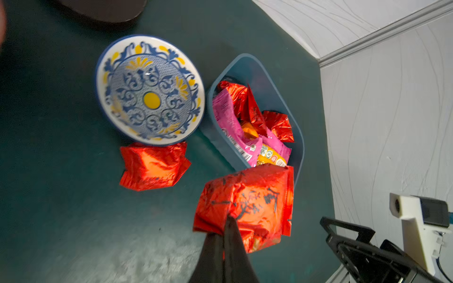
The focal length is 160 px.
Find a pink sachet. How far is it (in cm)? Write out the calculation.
Position in the image: (249, 147)
Endpoints: (215, 97), (257, 156)
Span in pixels = √((257 - 215)² + (156 - 97)²) = 72 px
True span ≈ 11.2 cm
Distance = focal length × true span / span in pixels = 160 × 11.2 / 72 = 24.9 cm
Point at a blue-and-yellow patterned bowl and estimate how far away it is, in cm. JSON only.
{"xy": [150, 87], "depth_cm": 21.4}
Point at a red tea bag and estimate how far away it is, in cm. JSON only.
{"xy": [252, 195], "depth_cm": 9.1}
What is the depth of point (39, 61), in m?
0.163
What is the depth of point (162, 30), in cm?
24.7
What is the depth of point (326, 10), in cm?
46.5
